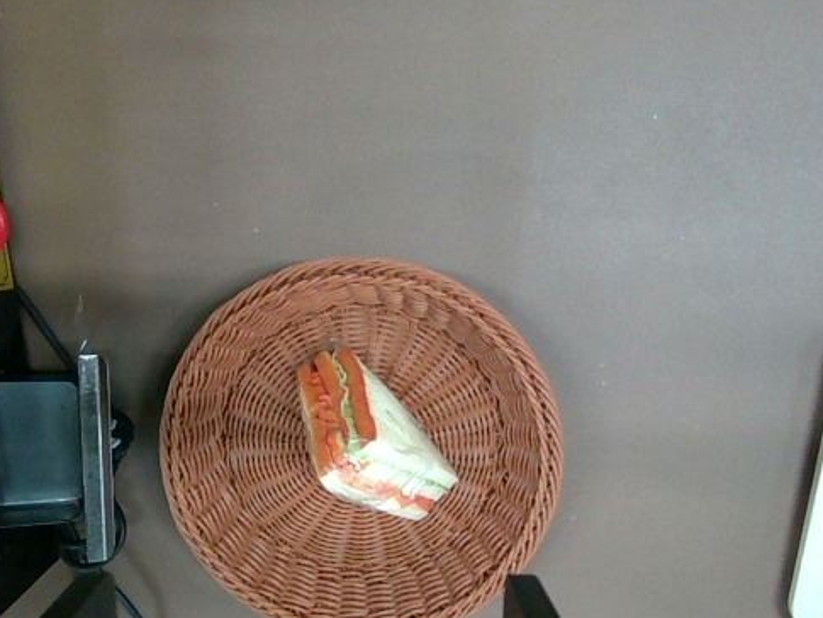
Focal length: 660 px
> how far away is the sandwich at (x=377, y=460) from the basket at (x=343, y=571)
18 cm
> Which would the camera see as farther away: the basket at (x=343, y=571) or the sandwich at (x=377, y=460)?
the basket
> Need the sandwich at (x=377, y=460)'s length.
14 cm
